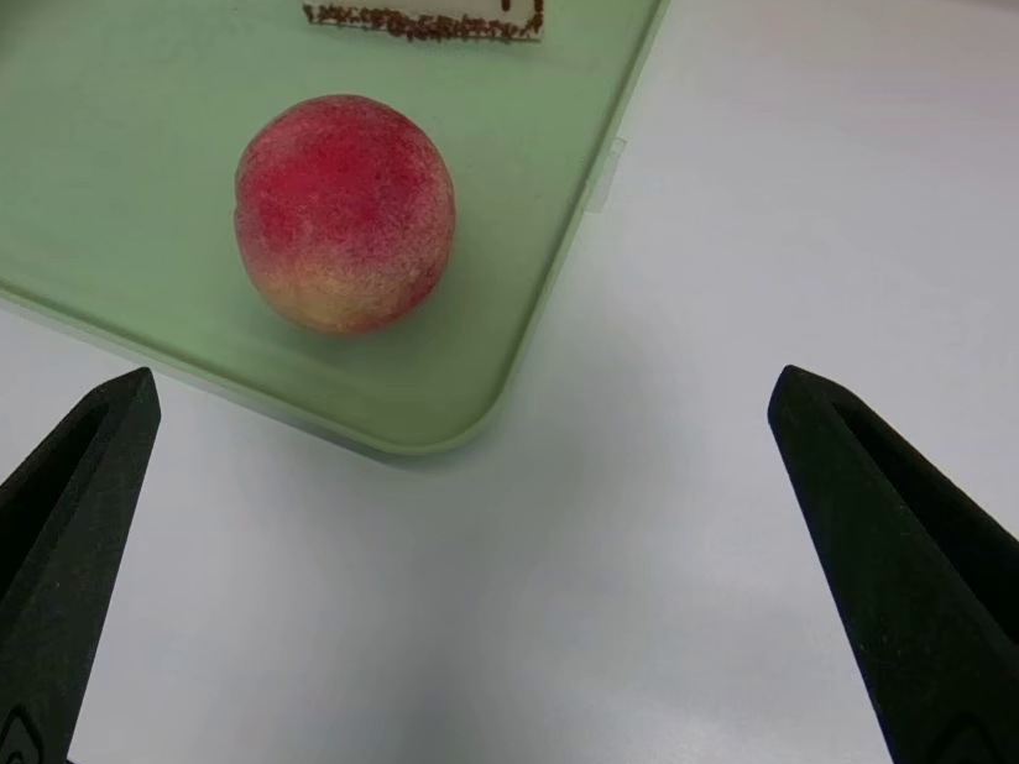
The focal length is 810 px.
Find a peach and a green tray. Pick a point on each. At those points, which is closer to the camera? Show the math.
Peach: at (344, 220), depth ≈ 23.3 cm
Green tray: at (4, 121), depth ≈ 34.4 cm
Depths: 23.3 < 34.4
Closer: peach
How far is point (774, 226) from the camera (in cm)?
27.7
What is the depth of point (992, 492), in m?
0.25
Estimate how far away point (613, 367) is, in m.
0.28
